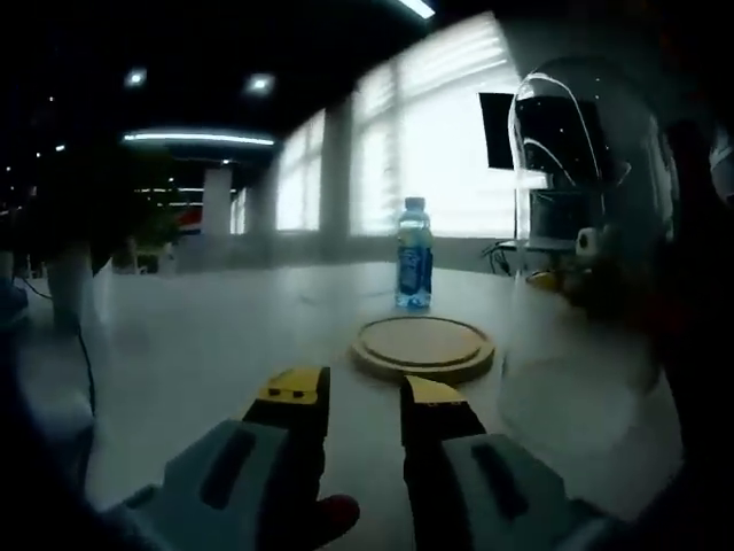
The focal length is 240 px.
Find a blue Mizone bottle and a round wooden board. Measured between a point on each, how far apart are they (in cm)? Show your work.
Blue Mizone bottle: at (414, 224), depth ≈ 43.5 cm
Round wooden board: at (439, 349), depth ≈ 24.3 cm
Offset across the image ≈ 16.7 cm
Depth offset = 43.5 - 24.3 = 19.2 cm
Straight-line distance = sqrt(offset across the image^2 + depth offset^2) = sqrt(16.7^2 + 19.2^2) = 25.4 cm
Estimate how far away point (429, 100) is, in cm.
158.1
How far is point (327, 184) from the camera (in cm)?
271.2
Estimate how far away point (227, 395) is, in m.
0.157
